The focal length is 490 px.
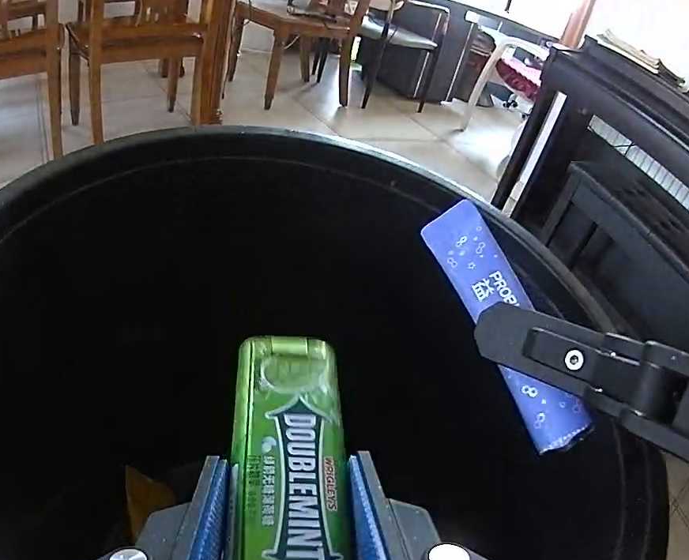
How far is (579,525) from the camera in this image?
16.0cm

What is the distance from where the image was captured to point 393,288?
0.869 feet

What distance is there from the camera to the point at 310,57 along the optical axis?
2810 mm

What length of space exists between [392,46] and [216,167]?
2755 millimetres

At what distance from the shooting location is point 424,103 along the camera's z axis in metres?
2.88

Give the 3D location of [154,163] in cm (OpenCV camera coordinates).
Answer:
(-8.6, -5.6, 21.1)

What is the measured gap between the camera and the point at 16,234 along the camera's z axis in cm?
15.5

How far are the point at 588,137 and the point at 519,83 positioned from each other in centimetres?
94.6

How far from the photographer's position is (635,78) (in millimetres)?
1157

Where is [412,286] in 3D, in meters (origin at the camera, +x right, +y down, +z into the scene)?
(0.037, 0.003, 0.261)

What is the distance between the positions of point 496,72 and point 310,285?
2.73 metres

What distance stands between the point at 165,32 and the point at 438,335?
1.60 metres

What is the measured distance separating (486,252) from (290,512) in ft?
0.42

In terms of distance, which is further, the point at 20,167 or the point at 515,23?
the point at 515,23

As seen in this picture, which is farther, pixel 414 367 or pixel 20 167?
pixel 20 167

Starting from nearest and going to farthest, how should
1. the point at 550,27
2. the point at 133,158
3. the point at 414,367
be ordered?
1. the point at 133,158
2. the point at 414,367
3. the point at 550,27

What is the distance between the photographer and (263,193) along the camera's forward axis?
24.6 cm

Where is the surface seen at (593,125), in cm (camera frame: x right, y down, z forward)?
(88.4, -56.6, 150.8)

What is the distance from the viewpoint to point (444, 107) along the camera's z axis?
9.792ft

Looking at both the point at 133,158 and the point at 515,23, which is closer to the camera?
the point at 133,158

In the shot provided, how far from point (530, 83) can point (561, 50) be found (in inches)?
40.17

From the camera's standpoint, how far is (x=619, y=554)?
13.0 centimetres

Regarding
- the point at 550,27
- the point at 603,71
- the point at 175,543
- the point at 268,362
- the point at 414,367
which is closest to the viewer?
the point at 175,543
